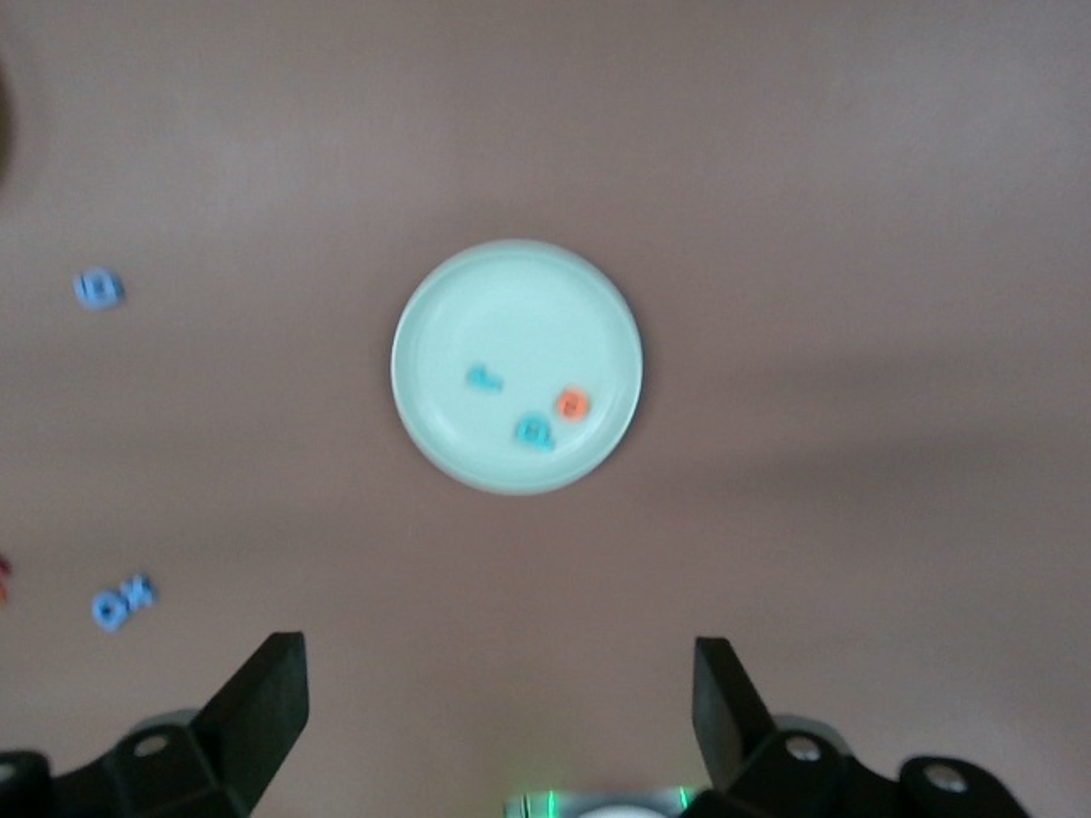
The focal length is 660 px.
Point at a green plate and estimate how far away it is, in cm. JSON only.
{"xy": [517, 365], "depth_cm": 54.3}
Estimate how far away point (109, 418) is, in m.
0.57
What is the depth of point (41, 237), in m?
0.53
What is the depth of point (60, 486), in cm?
59.0
